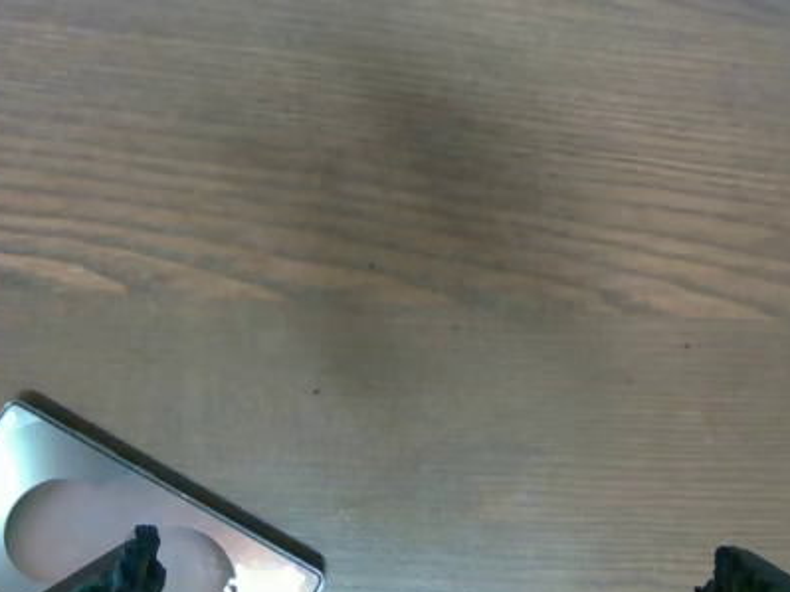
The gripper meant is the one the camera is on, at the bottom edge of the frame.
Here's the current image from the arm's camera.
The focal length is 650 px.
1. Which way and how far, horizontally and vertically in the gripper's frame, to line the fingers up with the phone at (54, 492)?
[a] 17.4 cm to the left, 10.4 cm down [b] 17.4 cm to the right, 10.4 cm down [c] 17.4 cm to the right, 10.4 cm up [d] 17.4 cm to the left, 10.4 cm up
[a]
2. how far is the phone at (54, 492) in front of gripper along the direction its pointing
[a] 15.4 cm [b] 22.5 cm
[a]
